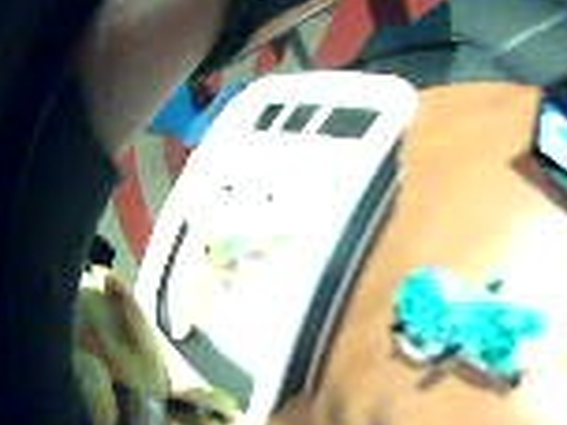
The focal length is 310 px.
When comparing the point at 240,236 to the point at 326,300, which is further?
the point at 240,236

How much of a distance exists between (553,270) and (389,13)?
75.60 inches

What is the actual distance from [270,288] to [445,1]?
2.076m

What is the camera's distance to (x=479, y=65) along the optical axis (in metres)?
1.399

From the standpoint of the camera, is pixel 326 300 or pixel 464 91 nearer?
pixel 326 300

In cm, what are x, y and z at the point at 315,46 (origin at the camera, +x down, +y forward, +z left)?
(-93.2, 169.8, -5.2)

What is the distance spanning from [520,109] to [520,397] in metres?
0.373

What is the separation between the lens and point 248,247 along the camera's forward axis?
0.410 m

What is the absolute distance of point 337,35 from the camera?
5.525ft

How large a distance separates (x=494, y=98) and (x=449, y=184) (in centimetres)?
16.6

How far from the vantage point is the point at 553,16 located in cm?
138.7

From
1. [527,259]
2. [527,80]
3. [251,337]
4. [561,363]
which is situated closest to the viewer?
[561,363]

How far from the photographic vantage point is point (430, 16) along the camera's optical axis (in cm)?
163.5

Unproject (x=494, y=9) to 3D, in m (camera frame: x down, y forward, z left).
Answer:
(-1.688, 1.714, -1.257)

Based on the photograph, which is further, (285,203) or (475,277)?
(285,203)

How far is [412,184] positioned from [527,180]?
0.468 feet

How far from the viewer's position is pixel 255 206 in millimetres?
432

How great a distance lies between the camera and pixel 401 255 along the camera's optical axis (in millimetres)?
323

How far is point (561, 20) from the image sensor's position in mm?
1328

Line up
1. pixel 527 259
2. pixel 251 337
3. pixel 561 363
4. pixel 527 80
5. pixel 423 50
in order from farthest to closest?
1. pixel 423 50
2. pixel 527 80
3. pixel 251 337
4. pixel 527 259
5. pixel 561 363

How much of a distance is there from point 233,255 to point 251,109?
0.677 feet

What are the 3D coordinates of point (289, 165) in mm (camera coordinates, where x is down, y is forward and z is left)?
(-60, 428, -5)

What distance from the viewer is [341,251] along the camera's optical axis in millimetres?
297
